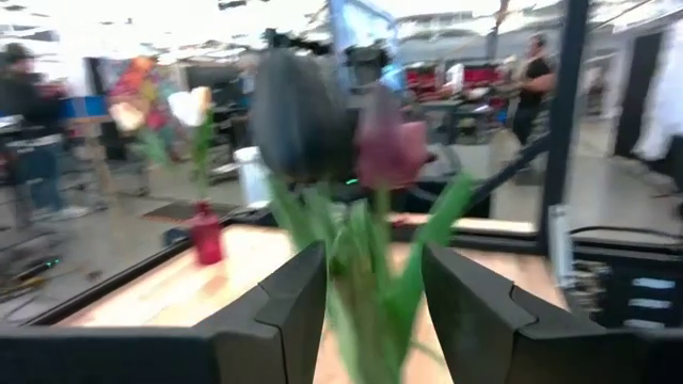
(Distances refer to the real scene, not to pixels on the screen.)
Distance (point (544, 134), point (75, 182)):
5.1 m
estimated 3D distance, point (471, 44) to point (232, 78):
3.2 m
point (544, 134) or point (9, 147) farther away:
point (9, 147)
